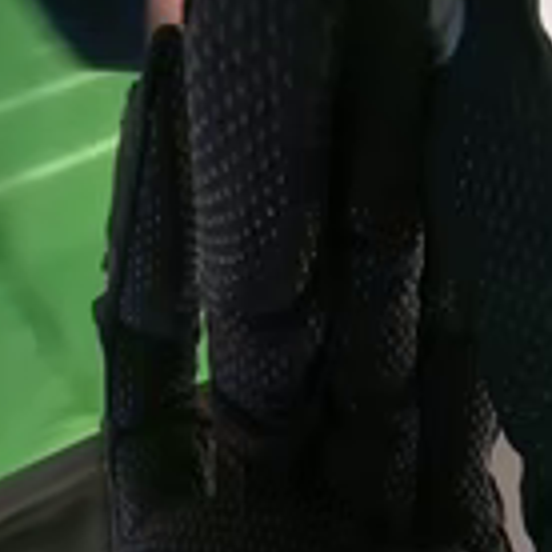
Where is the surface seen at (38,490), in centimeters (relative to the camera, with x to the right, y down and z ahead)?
(-85.1, 43.1, 164.1)

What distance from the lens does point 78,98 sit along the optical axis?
117.7 centimetres

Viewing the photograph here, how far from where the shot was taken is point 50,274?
4.124 ft

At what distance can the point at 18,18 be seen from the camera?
1.09 metres

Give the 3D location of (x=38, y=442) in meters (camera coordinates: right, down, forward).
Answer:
(-0.695, 0.273, 1.341)

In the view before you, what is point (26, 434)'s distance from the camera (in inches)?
52.16

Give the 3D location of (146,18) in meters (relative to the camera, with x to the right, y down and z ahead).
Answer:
(-0.188, -0.211, 0.662)

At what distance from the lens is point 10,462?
1.32 metres

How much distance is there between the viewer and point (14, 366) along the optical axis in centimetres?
127.0

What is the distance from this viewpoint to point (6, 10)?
1072 millimetres

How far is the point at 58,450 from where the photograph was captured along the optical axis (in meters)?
1.37

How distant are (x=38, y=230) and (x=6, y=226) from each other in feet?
0.24

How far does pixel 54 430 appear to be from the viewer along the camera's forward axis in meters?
1.35
